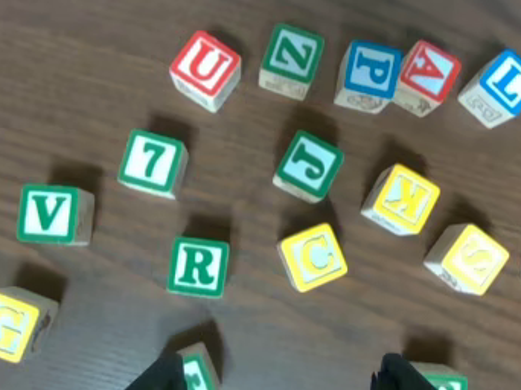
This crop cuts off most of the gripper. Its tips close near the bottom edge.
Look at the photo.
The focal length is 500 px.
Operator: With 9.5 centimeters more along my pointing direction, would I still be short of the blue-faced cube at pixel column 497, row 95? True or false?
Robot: true
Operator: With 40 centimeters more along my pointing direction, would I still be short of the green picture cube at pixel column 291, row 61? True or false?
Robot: false
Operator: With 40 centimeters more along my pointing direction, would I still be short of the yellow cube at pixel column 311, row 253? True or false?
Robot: false
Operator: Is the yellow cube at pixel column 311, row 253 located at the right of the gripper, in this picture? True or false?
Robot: true
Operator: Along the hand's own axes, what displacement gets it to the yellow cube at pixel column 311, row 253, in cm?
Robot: You'd move 2.0 centimeters to the right, 6.9 centimeters down and 16.1 centimeters forward.
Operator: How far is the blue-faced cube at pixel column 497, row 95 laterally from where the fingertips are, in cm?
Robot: 12.9 centimeters to the right, approximately.
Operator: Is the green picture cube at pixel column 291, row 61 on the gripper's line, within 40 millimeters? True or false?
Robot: true
